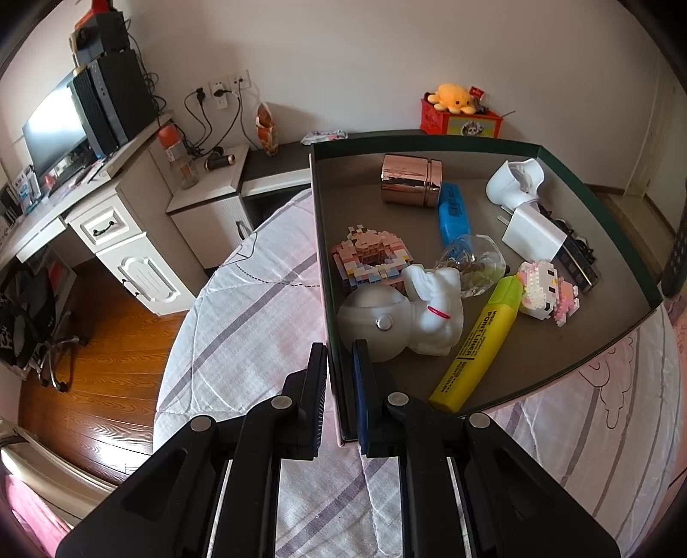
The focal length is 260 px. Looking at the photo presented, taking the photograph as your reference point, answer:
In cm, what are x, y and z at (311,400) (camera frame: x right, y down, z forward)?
(-0.8, 3.9, 8.0)

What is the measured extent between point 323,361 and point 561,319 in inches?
6.79

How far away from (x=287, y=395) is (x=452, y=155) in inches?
10.40

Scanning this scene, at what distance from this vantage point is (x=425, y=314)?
0.126 m

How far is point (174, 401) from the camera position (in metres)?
0.147

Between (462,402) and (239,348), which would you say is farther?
(239,348)

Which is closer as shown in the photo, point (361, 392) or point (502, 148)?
point (361, 392)

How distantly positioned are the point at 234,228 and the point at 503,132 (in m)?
1.469

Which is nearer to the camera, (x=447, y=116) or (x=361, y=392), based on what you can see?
(x=361, y=392)

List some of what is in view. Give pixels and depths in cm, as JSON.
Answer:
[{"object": "brick house", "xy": [369, 258], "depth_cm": 17.6}, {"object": "rose-gold tin", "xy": [410, 180], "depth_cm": 20.5}, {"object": "open dark-rimmed box", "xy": [319, 206], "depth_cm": 16.0}, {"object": "white rabbit lamp", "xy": [430, 318], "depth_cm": 12.4}, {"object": "white charger", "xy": [533, 232], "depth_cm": 16.6}, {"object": "yellow highlighter", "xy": [481, 344], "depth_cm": 13.4}]

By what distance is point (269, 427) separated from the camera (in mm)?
65

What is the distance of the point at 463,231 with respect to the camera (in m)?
0.189

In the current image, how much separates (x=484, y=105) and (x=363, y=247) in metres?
1.390

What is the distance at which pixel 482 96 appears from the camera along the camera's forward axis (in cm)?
92.5

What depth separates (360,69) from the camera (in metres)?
0.827

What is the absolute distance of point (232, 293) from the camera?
196 mm

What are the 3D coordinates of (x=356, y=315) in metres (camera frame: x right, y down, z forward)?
(0.010, 0.016, 0.129)

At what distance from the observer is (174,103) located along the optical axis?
773mm
